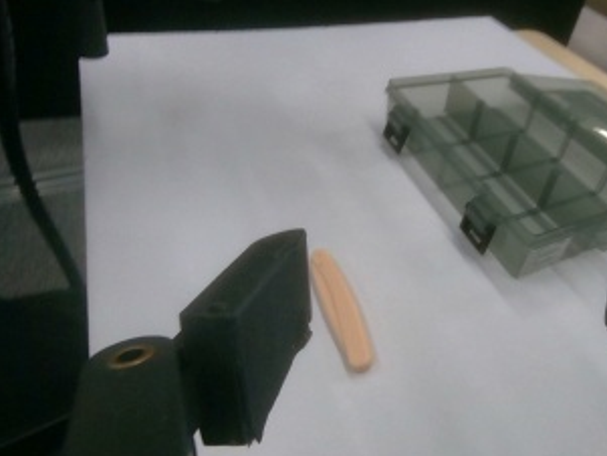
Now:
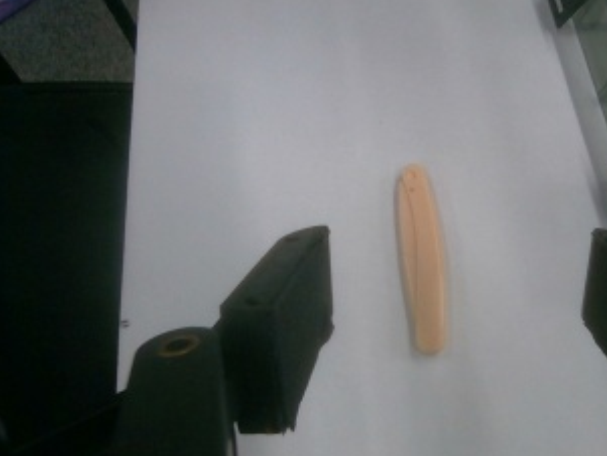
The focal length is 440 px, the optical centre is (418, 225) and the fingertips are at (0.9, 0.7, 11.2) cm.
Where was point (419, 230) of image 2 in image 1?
[333, 289]
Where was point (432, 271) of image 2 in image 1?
[350, 312]
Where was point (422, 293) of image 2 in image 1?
[345, 327]
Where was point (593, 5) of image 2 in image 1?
[415, 135]
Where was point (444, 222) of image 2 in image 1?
[351, 283]
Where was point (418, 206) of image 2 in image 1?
[328, 274]
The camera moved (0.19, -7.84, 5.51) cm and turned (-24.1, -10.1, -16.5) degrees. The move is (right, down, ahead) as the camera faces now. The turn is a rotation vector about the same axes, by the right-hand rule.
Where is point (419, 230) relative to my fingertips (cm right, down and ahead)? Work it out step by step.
Same point in image 1: (333, 289)
Lens distortion: small
Corrected for the turn = (333, 289) rotated by (24.1, 10.1, 16.5) degrees = (422, 87)
Shift in y = 87 - 230 = -143 px
Pixels from centre = 87 - 225 = -138 px
Depth = (focal length × move down - pixels from centre × move ahead) / shift = (440 × (-7.84) - (-138) × 5.51) / (-143) = (-3449.6 - (-760.38)) / (-143) = -2689.22 / (-143) = 18.8 cm
Right of the camera = (x - centre x) × depth / focal length = (419 - 418) × 18.8 / 440 = 0.0 cm
Down from the camera = (y - centre y) × depth / focal length = (230 - 225) × 18.8 / 440 = 0.2 cm
From the fingertips = (right, down, depth) - fingertips = (0.0, 0.2, 18.8) - (0.9, 0.7, 11.2) = (-0.9, -0.5, 7.6) cm
Would closing now pinch that exact spot? no
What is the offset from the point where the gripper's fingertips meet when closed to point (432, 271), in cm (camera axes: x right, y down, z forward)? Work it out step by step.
Same point in image 1: (350, 312)
Lens distortion: small
Corrected for the turn = (350, 312) rotated by (24.1, 10.1, 16.5) degrees = (433, 114)
Shift in y = 114 - 271 = -157 px
Pixels from centre = 114 - 225 = -111 px
Depth = (focal length × move down - pixels from centre × move ahead) / shift = (440 × (-7.84) - (-111) × 5.51) / (-157) = (-3449.6 - (-611.61)) / (-157) = -2837.99 / (-157) = 18.1 cm
Right of the camera = (x - centre x) × depth / focal length = (432 - 418) × 18.1 / 440 = 0.6 cm
Down from the camera = (y - centre y) × depth / focal length = (271 - 225) × 18.1 / 440 = 1.9 cm
From the fingertips = (right, down, depth) - fingertips = (0.6, 1.9, 18.1) - (0.9, 0.7, 11.2) = (-0.3, 1.2, 6.9) cm
Would closing now pinch that exact spot? no
